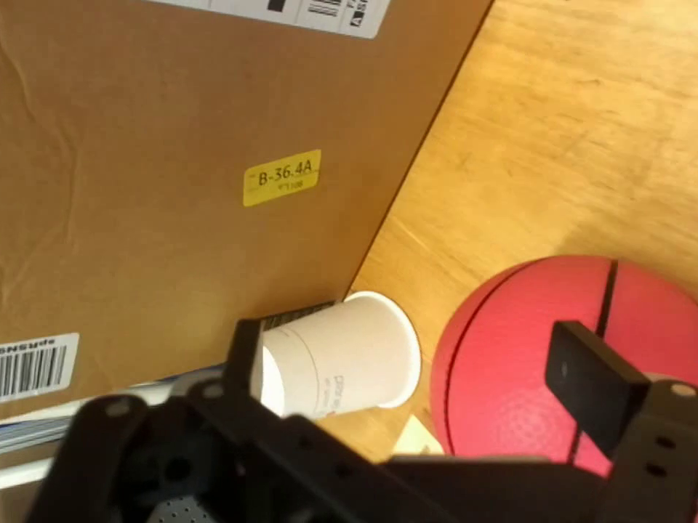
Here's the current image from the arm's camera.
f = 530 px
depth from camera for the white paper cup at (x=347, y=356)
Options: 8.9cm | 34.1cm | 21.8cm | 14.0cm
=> 34.1cm
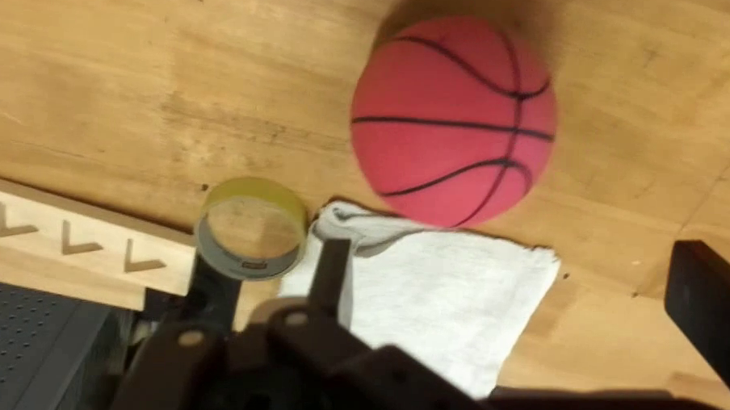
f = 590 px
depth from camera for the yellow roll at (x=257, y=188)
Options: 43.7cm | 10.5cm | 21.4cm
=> 43.7cm
